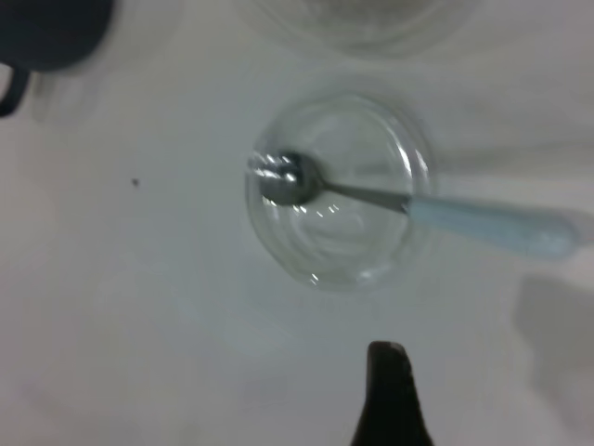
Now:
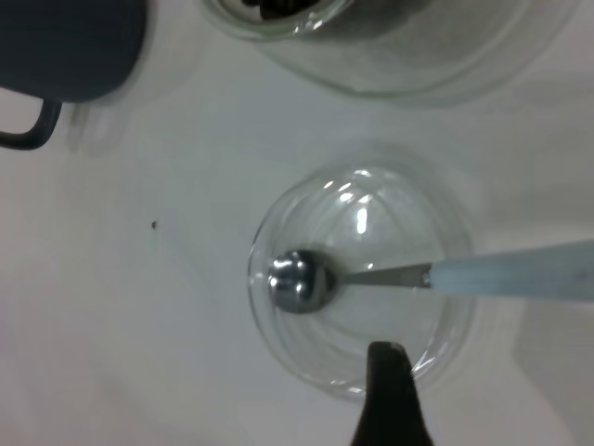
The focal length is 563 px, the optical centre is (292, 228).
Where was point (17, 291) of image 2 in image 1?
out of view
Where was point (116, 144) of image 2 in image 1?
[91, 110]
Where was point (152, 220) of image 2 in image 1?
[132, 177]
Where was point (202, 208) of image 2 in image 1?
[186, 160]
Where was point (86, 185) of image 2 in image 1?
[59, 151]
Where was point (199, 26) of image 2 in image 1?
out of view
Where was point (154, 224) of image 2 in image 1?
[135, 181]
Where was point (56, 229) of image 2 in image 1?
[25, 196]
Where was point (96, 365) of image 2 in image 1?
[79, 320]
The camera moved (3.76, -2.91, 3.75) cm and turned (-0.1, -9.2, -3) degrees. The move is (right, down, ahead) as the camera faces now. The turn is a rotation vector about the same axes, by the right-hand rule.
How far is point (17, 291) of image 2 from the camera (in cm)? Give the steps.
Match in image 1: out of view, so can't triangulate
Depth by eye ≈ 39.2 cm
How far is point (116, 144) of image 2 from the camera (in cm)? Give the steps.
Match in image 1: (91, 110)
Lens distortion: small
Corrected for the turn = (91, 110) rotated by (0.1, 9.2, 3) degrees = (194, 106)
Disparity in x = 194 - 116 = 78 px
Pixels from centre = 194 - 292 = -98 px
Depth = (focal length × move right - pixels from centre × move ahead) / disparity = (563 × 3.76 - (-98) × 3.75) / 78 = (2116.88 - (-367.5)) / 78 = 2484.38 / 78 = 31.9 cm
